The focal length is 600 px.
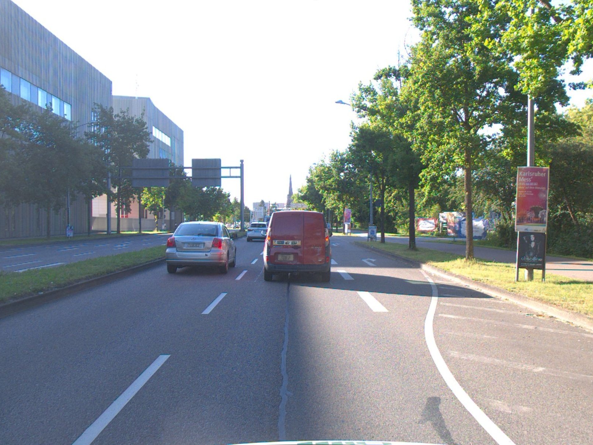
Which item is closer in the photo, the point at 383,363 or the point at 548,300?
the point at 383,363

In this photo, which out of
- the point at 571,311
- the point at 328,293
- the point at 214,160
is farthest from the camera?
the point at 214,160

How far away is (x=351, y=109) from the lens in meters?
30.1

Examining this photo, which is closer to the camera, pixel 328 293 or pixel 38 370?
pixel 38 370

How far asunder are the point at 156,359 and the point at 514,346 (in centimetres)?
432

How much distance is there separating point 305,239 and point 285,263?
770 millimetres

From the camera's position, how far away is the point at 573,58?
813 centimetres

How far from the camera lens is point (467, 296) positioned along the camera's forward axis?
12351 millimetres

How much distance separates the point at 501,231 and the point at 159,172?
3981 cm

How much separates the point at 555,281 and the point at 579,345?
292 inches

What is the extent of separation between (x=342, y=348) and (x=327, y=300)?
444 cm

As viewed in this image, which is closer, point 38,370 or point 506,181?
point 38,370

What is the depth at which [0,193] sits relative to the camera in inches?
1641

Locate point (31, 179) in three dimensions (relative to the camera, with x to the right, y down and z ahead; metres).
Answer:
(-20.73, -3.19, 47.37)

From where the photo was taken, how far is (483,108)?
64.2ft

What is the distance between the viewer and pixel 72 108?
74182mm

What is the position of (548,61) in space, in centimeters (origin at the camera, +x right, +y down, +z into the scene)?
(372, -226, 873)

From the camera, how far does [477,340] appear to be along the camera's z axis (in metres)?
7.90

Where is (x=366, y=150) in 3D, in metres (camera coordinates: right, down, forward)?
(3.74, -3.64, 31.66)

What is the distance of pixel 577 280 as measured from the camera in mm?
14479

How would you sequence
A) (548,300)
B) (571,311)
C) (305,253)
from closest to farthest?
(571,311), (548,300), (305,253)

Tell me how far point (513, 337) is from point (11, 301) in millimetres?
7738

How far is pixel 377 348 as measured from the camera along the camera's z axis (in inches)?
288
